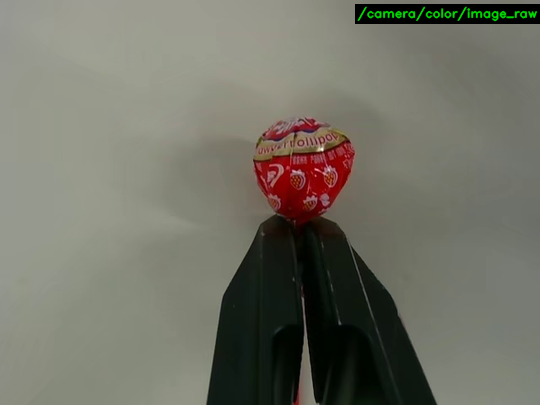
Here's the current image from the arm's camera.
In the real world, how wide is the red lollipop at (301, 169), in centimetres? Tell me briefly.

It's about 2.6 centimetres across.

